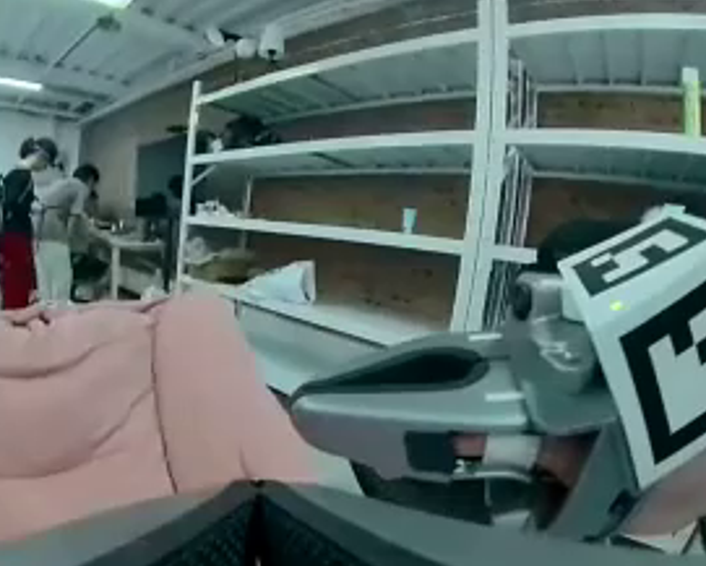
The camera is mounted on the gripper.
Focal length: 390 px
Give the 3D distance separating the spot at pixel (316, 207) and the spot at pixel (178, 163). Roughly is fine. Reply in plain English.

Around 1.3 metres, point to point.

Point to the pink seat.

(9, 405)

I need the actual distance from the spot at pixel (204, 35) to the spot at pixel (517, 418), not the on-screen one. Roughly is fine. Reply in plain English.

~4.3 metres

